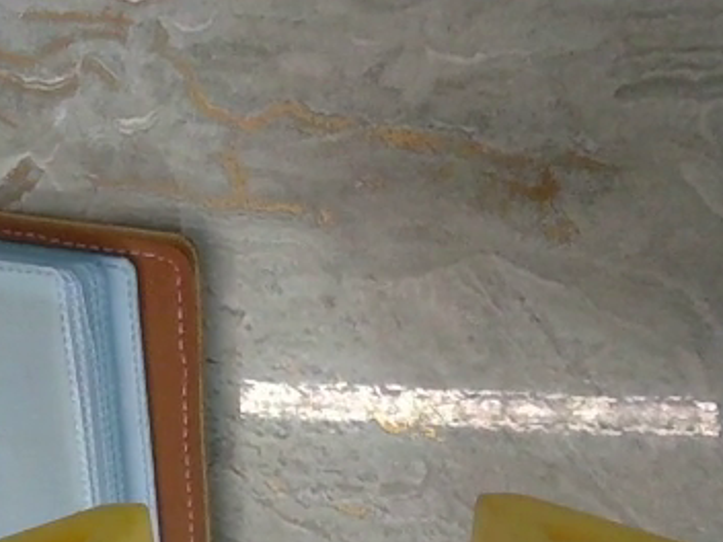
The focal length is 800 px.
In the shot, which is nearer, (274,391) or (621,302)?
(621,302)

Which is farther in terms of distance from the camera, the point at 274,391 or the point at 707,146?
the point at 274,391

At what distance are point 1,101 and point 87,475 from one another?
0.240ft

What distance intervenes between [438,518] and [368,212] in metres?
0.06

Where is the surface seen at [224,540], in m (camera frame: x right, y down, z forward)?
(-0.028, 0.055, 0.166)

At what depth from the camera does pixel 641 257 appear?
0.404ft

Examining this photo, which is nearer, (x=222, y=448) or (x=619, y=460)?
(x=619, y=460)

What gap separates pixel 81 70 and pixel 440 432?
0.299 ft

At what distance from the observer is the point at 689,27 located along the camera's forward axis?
0.11 m

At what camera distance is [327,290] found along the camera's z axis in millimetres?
140

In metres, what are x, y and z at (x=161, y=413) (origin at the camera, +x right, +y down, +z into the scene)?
(-0.038, 0.027, 0.150)

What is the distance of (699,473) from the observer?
0.431 ft

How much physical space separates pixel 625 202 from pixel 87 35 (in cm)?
9.5

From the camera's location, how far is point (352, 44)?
0.12 metres

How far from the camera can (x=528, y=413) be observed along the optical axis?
0.448ft

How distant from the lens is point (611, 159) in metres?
0.12

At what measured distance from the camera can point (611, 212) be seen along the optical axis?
0.401ft

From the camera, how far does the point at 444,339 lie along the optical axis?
137 millimetres

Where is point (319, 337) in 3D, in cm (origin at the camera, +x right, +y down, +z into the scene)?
(-0.8, 1.2, 14.4)

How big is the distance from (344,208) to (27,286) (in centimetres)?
5.9

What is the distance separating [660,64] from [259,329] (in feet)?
0.26
